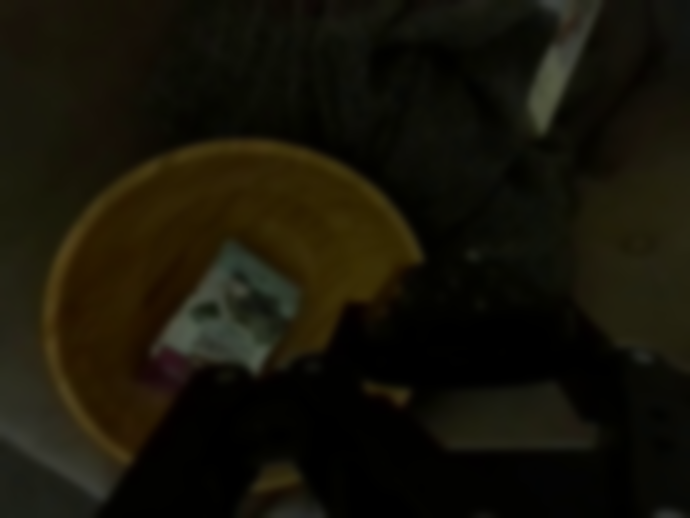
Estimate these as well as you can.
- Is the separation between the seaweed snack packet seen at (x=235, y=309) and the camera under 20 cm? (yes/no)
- No
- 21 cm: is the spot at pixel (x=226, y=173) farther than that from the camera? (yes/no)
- Yes
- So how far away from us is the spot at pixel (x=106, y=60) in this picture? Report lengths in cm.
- 47 cm
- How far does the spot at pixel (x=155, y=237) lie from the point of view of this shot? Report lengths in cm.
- 45 cm
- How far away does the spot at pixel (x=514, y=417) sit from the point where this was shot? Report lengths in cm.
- 46 cm
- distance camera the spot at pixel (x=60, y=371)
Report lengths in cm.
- 38 cm
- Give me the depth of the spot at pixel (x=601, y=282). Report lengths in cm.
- 50 cm
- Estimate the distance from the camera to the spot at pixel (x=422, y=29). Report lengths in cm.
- 33 cm
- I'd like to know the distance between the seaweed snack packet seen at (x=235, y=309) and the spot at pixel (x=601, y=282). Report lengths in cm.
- 34 cm
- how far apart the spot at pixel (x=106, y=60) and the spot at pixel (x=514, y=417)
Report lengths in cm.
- 48 cm
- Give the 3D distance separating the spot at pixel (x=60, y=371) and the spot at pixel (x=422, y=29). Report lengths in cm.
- 34 cm
